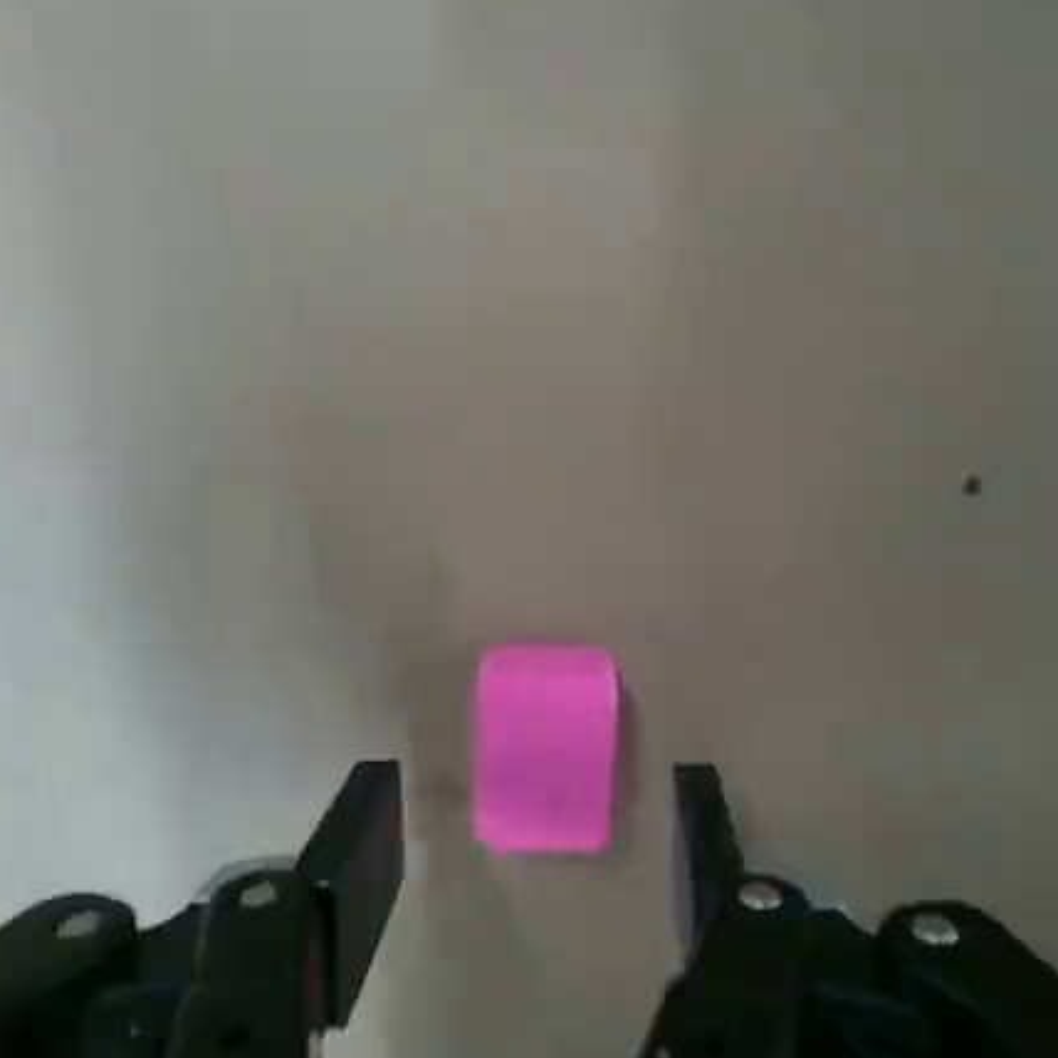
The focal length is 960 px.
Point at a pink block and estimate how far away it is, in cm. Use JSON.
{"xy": [545, 695], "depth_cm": 15.7}
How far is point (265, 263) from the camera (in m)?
0.15
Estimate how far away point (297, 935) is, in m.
0.10
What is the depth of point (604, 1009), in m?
0.19
